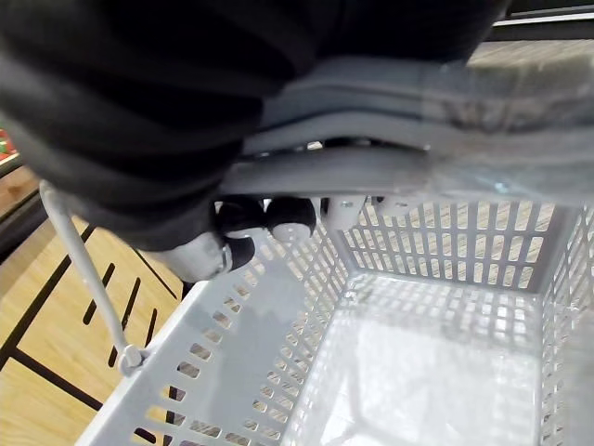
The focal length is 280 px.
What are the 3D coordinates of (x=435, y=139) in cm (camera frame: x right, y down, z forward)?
(3.3, -2.1, 6.3)

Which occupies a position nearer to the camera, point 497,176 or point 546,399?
point 497,176

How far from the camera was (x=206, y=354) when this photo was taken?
0.655ft

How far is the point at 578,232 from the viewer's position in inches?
8.40

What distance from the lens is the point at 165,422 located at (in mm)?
171

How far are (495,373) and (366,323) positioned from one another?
130mm

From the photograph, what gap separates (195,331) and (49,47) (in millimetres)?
178

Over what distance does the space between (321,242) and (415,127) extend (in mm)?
268

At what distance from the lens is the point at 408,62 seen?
0.060 m

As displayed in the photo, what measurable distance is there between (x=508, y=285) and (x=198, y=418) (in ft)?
1.063

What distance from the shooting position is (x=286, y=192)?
0.080m

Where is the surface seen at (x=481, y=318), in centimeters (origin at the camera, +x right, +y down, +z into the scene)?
(20.5, 9.0, 30.0)

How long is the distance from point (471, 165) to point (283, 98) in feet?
0.149

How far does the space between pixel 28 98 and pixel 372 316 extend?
13.97 inches

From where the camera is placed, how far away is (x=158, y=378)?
0.165 m

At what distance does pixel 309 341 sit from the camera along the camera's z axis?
1.055 feet

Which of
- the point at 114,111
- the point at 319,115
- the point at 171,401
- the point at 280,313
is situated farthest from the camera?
the point at 280,313

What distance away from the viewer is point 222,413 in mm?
214

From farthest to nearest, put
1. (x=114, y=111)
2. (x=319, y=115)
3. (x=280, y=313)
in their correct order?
(x=280, y=313), (x=319, y=115), (x=114, y=111)

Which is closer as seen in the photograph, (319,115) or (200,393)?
(319,115)

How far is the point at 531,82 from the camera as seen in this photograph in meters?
0.053

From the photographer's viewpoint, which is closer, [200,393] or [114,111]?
[114,111]

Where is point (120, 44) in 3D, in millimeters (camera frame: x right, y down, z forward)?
(-25, -28, 40)
